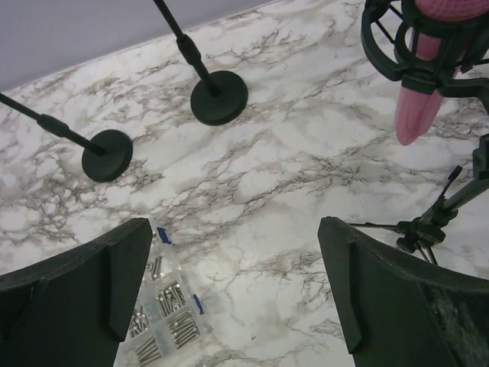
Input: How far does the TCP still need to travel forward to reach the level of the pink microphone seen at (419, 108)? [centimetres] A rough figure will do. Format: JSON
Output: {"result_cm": 11}
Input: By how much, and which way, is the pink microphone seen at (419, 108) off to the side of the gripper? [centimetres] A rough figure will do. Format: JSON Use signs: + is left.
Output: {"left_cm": -14}
